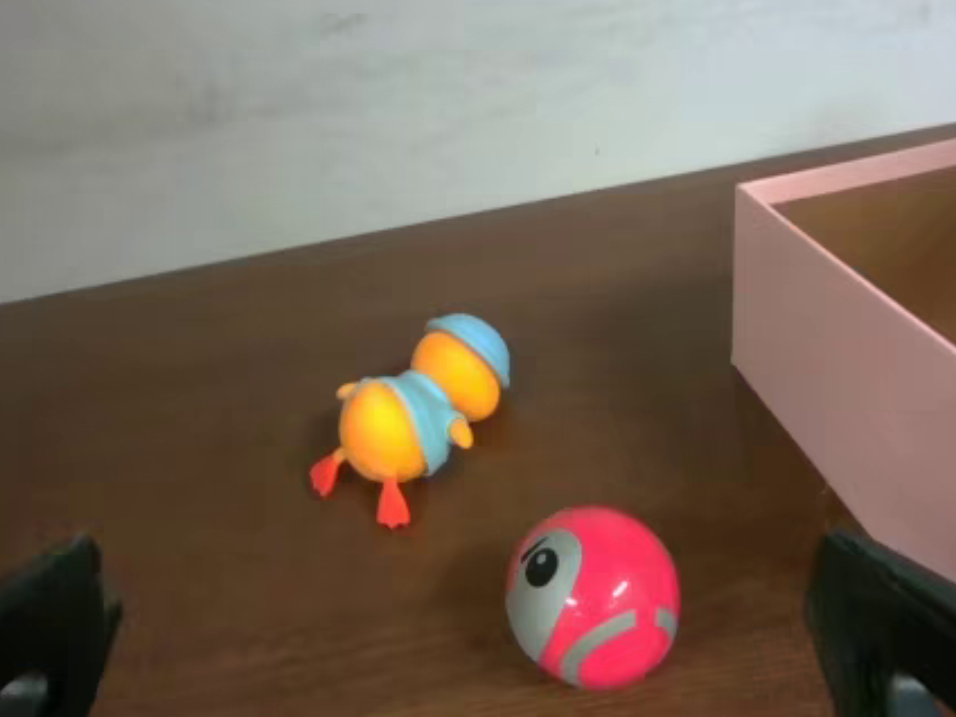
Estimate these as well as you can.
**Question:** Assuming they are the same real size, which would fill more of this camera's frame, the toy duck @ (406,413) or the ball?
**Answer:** the ball

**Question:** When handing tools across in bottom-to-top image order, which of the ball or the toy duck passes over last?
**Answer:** the toy duck

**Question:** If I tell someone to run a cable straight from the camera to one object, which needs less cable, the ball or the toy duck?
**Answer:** the ball

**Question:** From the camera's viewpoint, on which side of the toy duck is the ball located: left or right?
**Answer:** right

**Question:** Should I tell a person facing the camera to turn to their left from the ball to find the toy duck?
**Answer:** no

